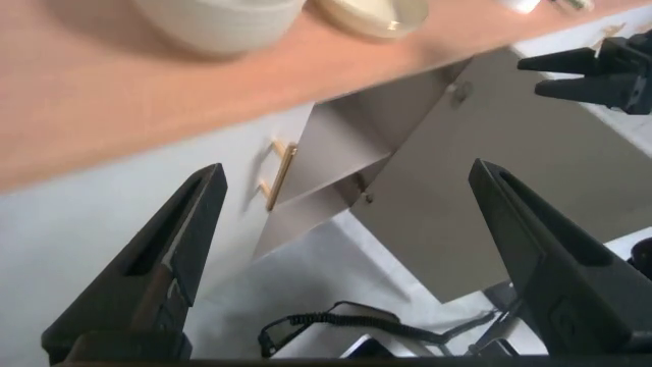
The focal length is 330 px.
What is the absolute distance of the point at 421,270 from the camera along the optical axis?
105.9cm

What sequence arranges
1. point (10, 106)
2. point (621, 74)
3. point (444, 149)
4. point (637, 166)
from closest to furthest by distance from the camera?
point (10, 106)
point (621, 74)
point (637, 166)
point (444, 149)

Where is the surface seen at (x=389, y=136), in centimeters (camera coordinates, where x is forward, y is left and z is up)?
(87.3, -16.9, 13.8)

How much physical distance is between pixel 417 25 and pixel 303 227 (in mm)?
788

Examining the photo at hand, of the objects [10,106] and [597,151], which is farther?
[597,151]

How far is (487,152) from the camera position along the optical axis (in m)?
0.70

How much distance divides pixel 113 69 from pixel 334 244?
3.151 feet

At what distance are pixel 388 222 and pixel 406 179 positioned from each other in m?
0.19

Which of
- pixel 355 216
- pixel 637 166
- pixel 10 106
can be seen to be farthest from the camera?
pixel 355 216

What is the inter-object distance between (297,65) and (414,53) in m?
0.17

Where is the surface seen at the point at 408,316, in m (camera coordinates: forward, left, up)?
(1.108, -0.277, -0.427)

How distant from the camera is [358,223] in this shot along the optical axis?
4.003 ft

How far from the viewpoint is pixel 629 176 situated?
1.797ft

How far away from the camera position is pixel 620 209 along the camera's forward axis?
57.9cm

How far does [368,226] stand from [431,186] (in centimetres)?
33.1

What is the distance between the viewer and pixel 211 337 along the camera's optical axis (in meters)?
0.88

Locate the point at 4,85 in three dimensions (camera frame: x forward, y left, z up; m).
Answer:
(0.214, 0.209, 0.068)

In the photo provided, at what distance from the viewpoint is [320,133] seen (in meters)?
0.80

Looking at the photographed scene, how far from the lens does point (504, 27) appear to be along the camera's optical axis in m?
0.54

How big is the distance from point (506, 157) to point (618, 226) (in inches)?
8.82

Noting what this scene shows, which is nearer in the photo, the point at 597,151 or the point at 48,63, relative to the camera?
the point at 48,63

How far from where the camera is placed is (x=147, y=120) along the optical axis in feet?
0.79
